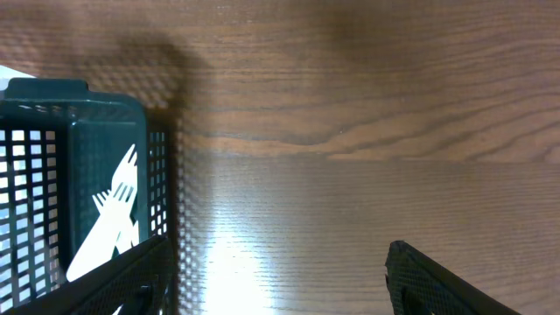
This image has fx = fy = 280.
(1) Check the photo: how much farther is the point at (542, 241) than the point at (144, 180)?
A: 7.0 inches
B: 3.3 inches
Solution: B: 3.3 inches
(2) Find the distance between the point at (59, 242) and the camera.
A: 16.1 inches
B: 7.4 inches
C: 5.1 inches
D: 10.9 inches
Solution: D: 10.9 inches
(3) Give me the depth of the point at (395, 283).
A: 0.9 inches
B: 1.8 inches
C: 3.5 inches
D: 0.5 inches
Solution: C: 3.5 inches
